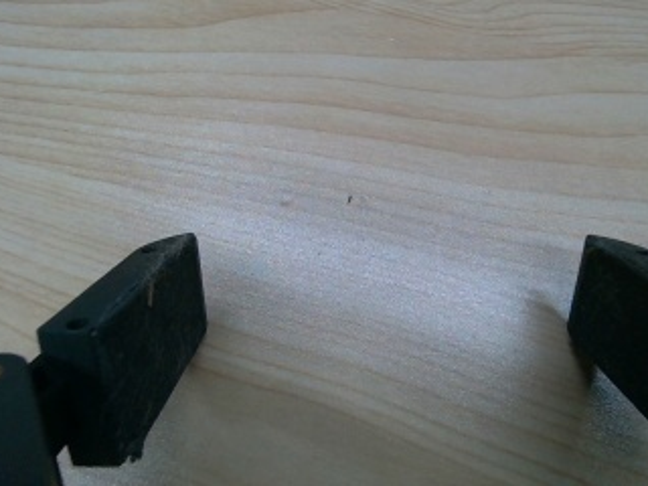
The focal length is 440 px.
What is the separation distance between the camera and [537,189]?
0.11 m

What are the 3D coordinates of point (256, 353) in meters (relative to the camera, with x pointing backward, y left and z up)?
(-0.098, 0.015, -0.024)

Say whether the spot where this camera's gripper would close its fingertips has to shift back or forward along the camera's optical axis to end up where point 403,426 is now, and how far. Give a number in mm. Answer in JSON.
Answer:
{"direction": "back", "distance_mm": 23}

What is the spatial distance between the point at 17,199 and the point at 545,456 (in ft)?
0.46

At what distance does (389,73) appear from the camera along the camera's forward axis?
134mm

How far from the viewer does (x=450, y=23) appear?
0.14 meters

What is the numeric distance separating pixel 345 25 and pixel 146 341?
0.12 meters

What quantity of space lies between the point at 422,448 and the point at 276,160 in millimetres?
79

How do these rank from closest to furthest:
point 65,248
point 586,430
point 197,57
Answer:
1. point 586,430
2. point 65,248
3. point 197,57

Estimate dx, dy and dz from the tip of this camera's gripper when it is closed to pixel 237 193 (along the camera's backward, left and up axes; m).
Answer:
(-0.005, 0.038, 0.019)

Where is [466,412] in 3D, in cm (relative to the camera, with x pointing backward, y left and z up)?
(-8.9, -3.0, -3.5)

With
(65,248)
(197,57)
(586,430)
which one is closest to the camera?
(586,430)

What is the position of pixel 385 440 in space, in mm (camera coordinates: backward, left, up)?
(-88, -13, -40)

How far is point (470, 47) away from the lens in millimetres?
137

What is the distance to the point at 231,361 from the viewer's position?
0.10 metres

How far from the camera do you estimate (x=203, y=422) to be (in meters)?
0.09

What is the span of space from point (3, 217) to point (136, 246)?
0.125 feet

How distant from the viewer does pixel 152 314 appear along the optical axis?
70 mm

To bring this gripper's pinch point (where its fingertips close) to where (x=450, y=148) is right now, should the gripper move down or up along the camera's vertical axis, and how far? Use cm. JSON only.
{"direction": "up", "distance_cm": 3.2}

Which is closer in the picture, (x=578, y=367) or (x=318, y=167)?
(x=578, y=367)

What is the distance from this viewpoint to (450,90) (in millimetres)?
130

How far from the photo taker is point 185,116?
0.13m

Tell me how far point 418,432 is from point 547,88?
0.346ft

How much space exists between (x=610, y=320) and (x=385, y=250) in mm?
50

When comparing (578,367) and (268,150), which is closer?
(578,367)

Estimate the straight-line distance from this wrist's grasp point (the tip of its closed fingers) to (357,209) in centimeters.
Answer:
1.7
